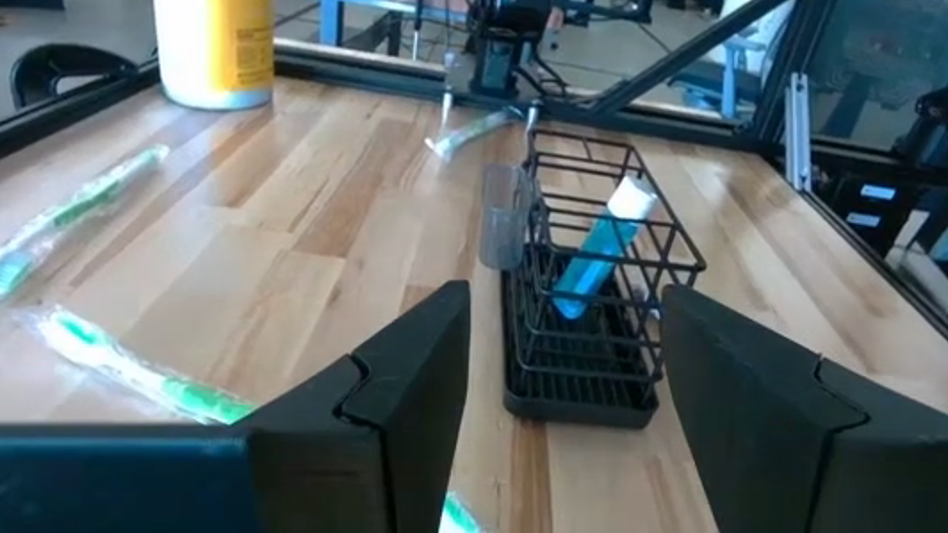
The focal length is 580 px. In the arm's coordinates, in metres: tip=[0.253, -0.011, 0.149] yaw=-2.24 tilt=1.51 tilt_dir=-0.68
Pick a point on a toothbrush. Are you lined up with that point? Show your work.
Toothbrush: at (75, 337)
Going straight down, the gripper lands: below the image
Error right in the image ≈ -0.224 m
Error up in the image ≈ 0.165 m
Image right, in the arm's axes = (cos(yaw), sin(yaw)) = (cos(-2.24), sin(-2.24)) = (-0.620, -0.784)
Image up, in the arm's axes = (-sin(yaw), cos(yaw)) = (0.784, -0.620)
Move = error right * image right + error up * image up = -0.224 * (-0.620, -0.784) + 0.165 * (0.784, -0.620) = (0.268, 0.073) m
Target = tip + move = (0.253, -0.011) + (0.268, 0.073) = (0.521, 0.062) m
Distance to move = sqrt(0.268^2 + 0.073^2) = 0.278 m
Lined up (within 0.02 m)? 0.278 >= 0.02, so no
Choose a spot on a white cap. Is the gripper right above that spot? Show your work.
White cap: at (635, 196)
Going straight down, the gripper lands: below the image
Error right in the image ≈ 0.071 m
Error up in the image ≈ 0.226 m
Image right, in the arm's axes = (cos(yaw), sin(yaw)) = (cos(-2.24), sin(-2.24)) = (-0.620, -0.784)
Image up, in the arm's axes = (-sin(yaw), cos(yaw)) = (0.784, -0.620)
Move = error right * image right + error up * image up = 0.071 * (-0.620, -0.784) + 0.226 * (0.784, -0.620) = (0.133, -0.196) m
Target = tip + move = (0.253, -0.011) + (0.133, -0.196) = (0.386, -0.207) m
Distance to move = sqrt(0.133^2 + (-0.196)^2) = 0.237 m
Lined up (within 0.02 m)? 0.237 >= 0.02, so no
